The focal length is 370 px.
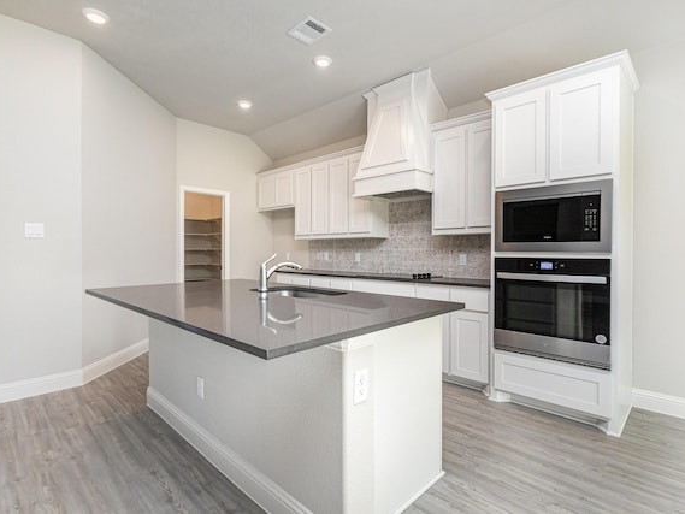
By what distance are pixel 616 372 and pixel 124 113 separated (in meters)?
4.93

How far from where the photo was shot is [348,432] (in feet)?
4.59

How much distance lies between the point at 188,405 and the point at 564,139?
305cm

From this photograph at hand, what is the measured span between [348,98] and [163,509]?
4043mm

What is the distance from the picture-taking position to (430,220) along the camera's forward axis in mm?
4129

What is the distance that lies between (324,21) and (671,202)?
9.54 feet

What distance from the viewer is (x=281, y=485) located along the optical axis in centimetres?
168

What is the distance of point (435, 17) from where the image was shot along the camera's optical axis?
281 cm

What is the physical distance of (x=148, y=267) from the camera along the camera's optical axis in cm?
446

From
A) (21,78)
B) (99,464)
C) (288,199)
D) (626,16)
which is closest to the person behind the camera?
(99,464)

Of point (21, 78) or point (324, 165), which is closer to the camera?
point (21, 78)

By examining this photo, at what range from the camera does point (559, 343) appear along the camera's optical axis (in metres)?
2.57

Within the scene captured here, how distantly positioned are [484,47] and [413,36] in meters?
0.62

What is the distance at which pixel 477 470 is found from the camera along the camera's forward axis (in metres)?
2.01

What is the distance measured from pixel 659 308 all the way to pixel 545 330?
892 millimetres

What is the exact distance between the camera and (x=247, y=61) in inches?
141

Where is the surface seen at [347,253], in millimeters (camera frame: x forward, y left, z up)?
(5148, -70, 51)

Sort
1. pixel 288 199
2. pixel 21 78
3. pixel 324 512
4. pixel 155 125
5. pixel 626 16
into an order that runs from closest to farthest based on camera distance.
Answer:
pixel 324 512
pixel 626 16
pixel 21 78
pixel 155 125
pixel 288 199

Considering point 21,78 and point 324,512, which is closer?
point 324,512

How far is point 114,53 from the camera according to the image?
11.5 feet

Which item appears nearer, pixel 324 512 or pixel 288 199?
pixel 324 512

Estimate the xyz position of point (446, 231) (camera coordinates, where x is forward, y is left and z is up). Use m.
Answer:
(3.55, -0.99, 0.24)

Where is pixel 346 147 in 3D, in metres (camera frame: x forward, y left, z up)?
(5.12, -0.05, 1.50)
